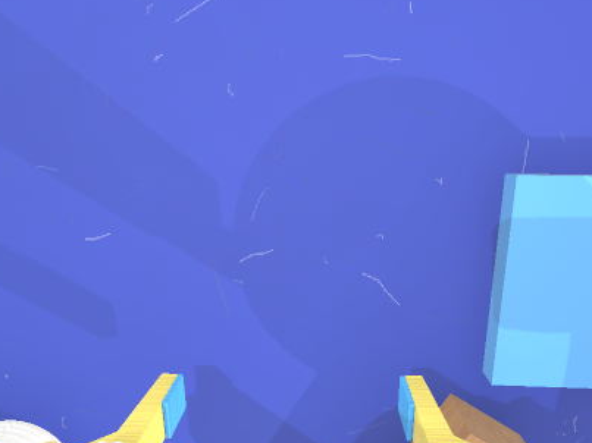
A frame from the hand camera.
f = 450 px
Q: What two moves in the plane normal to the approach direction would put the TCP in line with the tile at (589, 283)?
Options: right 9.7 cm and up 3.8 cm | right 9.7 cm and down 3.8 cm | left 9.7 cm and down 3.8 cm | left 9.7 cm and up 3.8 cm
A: right 9.7 cm and up 3.8 cm
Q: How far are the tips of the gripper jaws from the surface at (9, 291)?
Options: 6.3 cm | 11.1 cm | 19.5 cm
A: 11.1 cm
